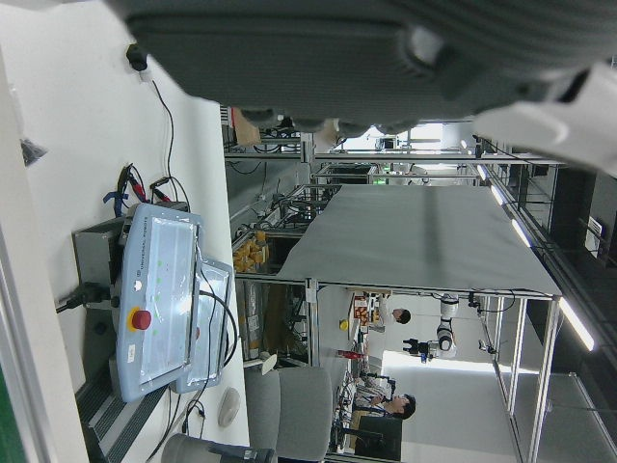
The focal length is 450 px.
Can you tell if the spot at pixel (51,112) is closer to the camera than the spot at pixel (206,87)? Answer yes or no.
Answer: No.
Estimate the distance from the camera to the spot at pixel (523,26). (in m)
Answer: 0.067 m.
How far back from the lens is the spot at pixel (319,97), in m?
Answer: 0.097 m.
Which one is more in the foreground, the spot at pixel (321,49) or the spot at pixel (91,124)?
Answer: The spot at pixel (321,49).
